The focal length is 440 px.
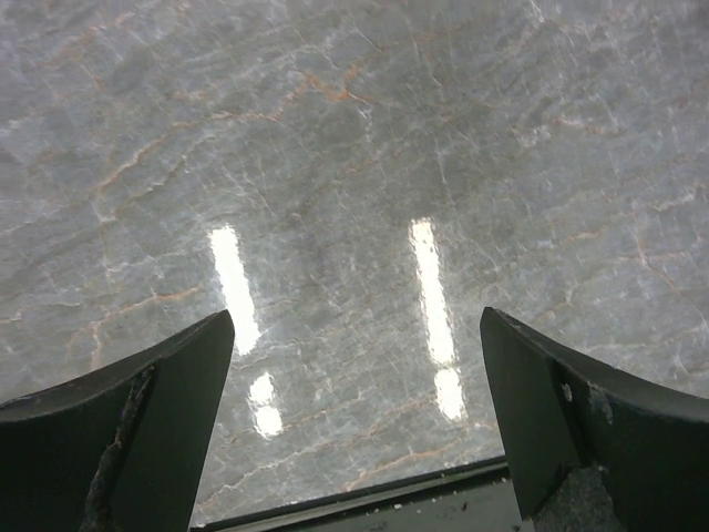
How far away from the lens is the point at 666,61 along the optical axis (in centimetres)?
32.2

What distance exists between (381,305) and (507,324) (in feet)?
0.661

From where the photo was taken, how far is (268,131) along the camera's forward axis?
29.9 centimetres

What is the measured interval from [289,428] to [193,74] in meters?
0.262

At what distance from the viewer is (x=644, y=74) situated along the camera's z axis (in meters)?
0.322

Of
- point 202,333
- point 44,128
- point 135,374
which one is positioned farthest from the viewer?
point 44,128

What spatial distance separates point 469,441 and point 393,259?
0.527 ft

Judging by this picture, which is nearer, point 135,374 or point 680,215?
point 135,374

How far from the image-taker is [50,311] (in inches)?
11.83

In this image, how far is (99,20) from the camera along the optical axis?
27.9 cm

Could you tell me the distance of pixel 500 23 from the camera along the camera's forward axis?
1.003 ft

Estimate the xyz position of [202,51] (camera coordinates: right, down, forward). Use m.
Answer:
(-0.106, -0.144, 0.288)

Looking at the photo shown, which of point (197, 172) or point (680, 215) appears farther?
point (680, 215)

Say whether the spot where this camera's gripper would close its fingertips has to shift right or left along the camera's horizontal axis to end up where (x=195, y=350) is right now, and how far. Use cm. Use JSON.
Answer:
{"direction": "left", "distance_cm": 4.3}

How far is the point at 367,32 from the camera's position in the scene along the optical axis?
0.975 feet

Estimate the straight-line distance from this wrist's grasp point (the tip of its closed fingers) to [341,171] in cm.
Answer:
18.2

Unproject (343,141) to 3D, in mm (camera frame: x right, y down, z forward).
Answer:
(-12, -89, 306)

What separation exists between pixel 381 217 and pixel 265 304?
0.345 ft

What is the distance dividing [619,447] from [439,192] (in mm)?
262

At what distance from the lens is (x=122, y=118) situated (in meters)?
0.288

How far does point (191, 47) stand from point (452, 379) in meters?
0.303

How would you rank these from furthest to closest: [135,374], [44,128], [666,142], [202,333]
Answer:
1. [666,142]
2. [44,128]
3. [202,333]
4. [135,374]

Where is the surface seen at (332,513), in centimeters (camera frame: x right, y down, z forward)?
(-2.2, 19.7, 34.5)

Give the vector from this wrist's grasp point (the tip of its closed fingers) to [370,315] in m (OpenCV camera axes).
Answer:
(0.009, 0.017, 0.176)

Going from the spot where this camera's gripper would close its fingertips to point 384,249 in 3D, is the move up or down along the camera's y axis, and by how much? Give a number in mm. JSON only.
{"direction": "up", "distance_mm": 31}

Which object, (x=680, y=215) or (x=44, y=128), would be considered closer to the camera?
(x=44, y=128)

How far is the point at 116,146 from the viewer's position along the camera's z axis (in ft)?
0.953
